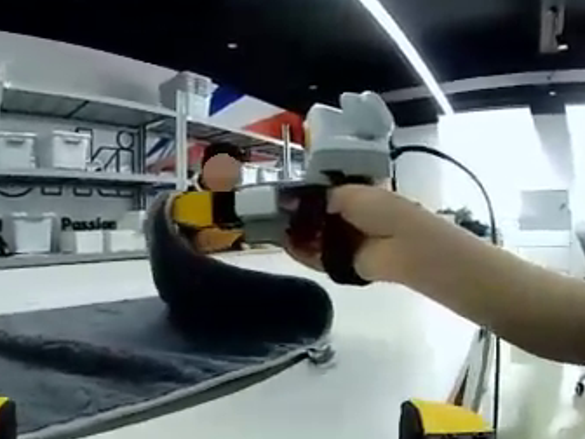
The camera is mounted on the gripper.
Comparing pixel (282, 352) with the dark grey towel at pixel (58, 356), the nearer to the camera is the dark grey towel at pixel (58, 356).
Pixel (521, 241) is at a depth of 16.6 feet.
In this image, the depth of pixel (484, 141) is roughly 18.1 feet.
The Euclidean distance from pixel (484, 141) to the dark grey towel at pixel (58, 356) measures 21.2 feet.
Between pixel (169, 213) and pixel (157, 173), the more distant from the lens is pixel (157, 173).
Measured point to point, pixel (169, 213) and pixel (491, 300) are 0.9 feet apart.
